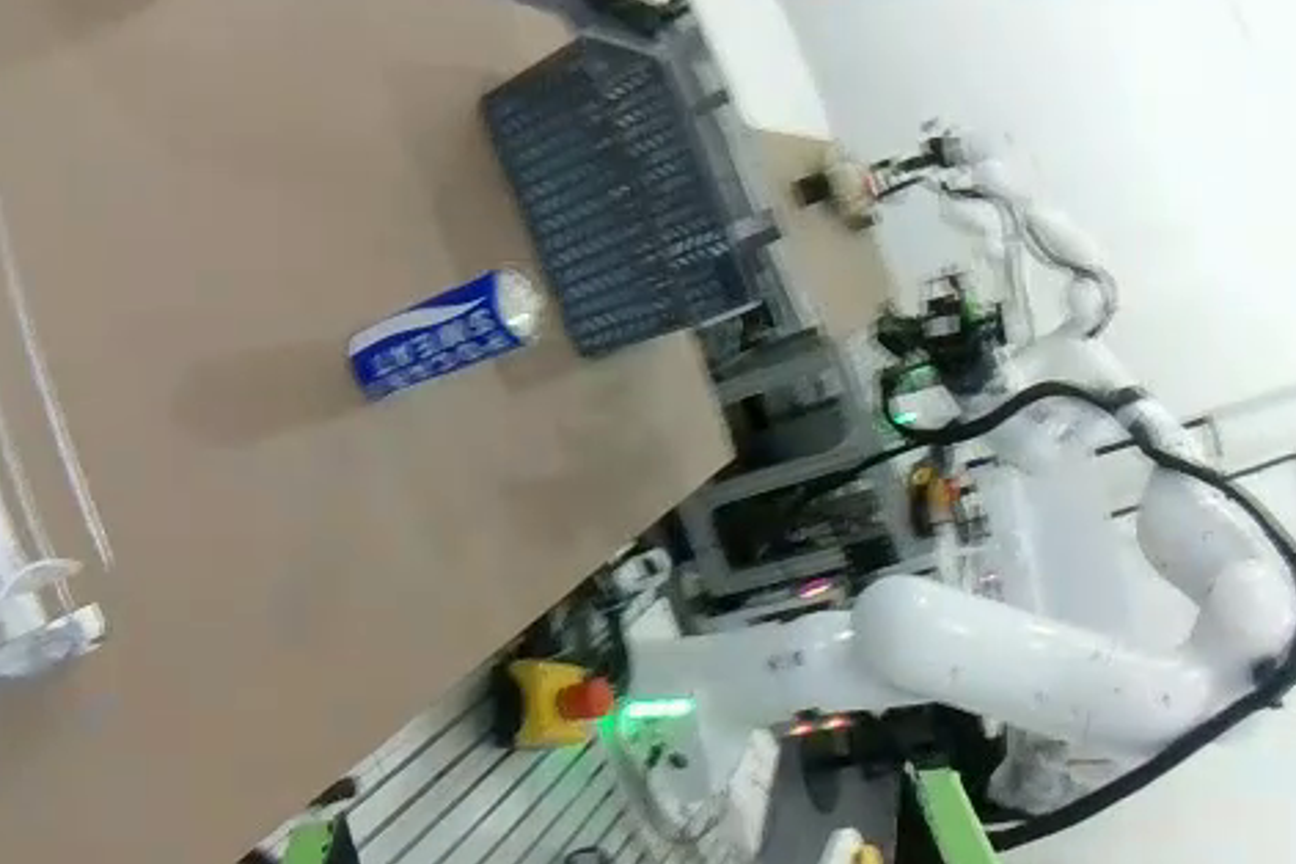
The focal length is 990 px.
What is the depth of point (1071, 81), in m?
3.422
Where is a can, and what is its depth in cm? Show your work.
Pixel: (485, 317)
Opposite edges: (434, 297), (458, 367)
Apparent size = sqrt((458 - 434)**2 + (367 - 297)**2) = 74 px
True size ~ 5.0 cm
Distance = focal length * true size / apparent size = 990 * 5.0 / 74 = 66.9 cm
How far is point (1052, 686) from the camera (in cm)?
85.8
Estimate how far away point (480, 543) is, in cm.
73.9
